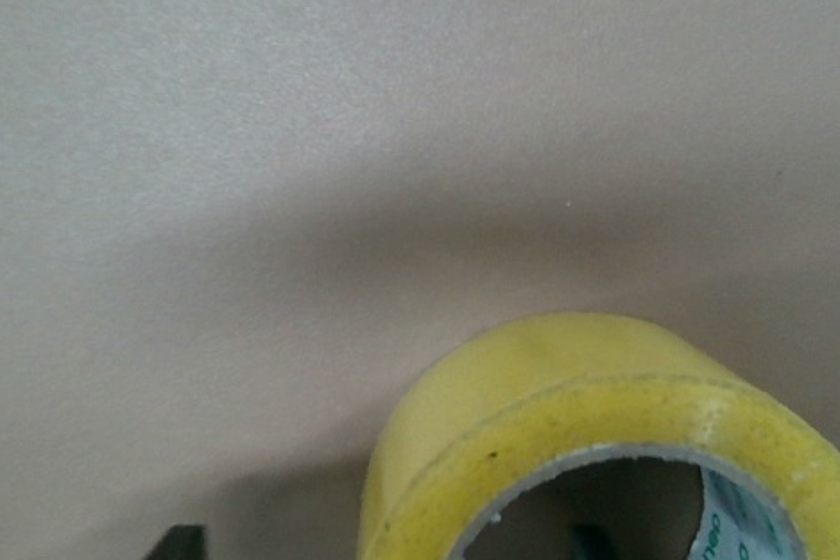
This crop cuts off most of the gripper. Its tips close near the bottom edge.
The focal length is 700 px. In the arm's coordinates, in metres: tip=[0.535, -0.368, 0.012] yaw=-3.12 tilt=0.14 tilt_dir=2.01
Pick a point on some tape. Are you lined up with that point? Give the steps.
Tape: pixel (552, 401)
Spot straight below the gripper: (388, 547)
Error right in the picture ≈ 0.031 m
Error up in the picture ≈ 0.048 m
Picture right, in the arm's axes = (cos(yaw), sin(yaw)) = (cos(-3.12), sin(-3.12)) = (-1.000, -0.022)
Picture up, in the arm's axes = (-sin(yaw), cos(yaw)) = (0.022, -1.000)
Move = error right × picture right + error up × picture up = 0.031 × (-1.000, -0.022) + 0.048 × (0.022, -1.000) = (-0.030, -0.049) m
New position = tip + move = (0.535, -0.368) + (-0.030, -0.049) = (0.505, -0.417) m
Distance to move = √((-0.030)² + (-0.049)²) = 0.057 m
Lined up (within 0.02 m)? 0.057 ≥ 0.02, so no
